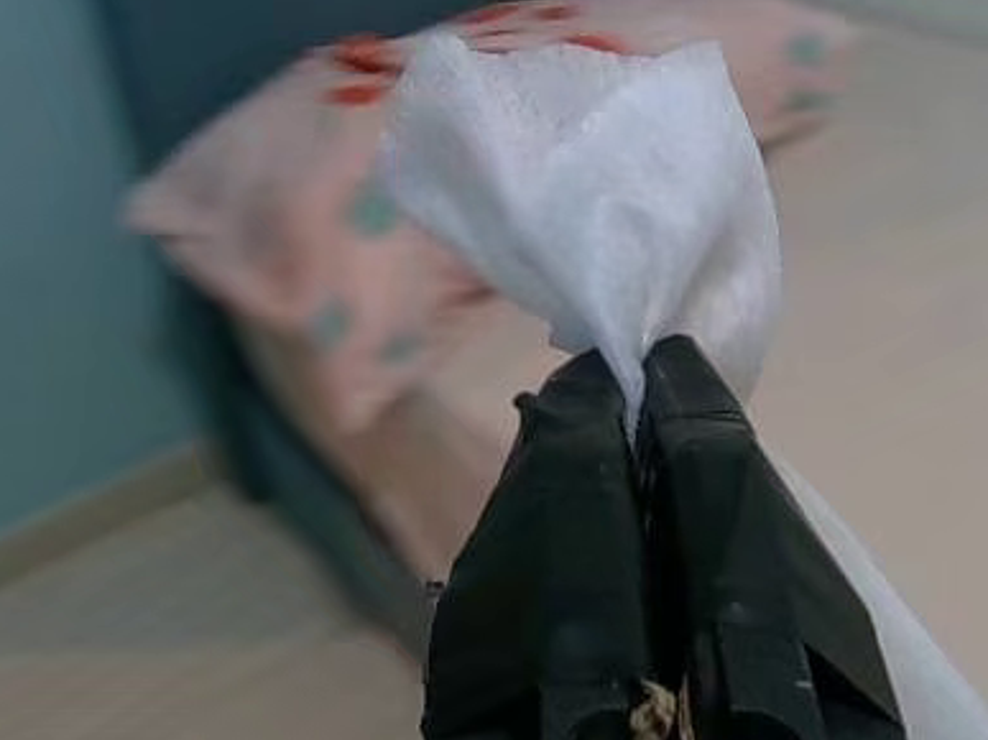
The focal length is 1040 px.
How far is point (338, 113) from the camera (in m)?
0.838
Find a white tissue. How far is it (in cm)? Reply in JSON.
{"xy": [596, 179], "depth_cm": 10.8}
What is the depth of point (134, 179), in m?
1.078
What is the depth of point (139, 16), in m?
0.934
